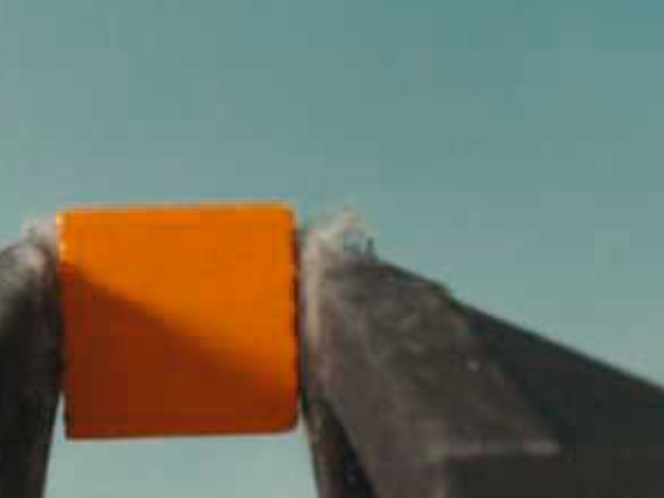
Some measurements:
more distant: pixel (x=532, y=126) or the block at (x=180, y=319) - pixel (x=532, y=126)
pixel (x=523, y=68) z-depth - 302 mm
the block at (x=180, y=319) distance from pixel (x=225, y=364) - 7 mm
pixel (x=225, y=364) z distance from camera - 153 mm
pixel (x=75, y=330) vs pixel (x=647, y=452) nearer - pixel (x=647, y=452)
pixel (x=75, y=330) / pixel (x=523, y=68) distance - 171 mm
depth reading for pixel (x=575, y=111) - 303 mm
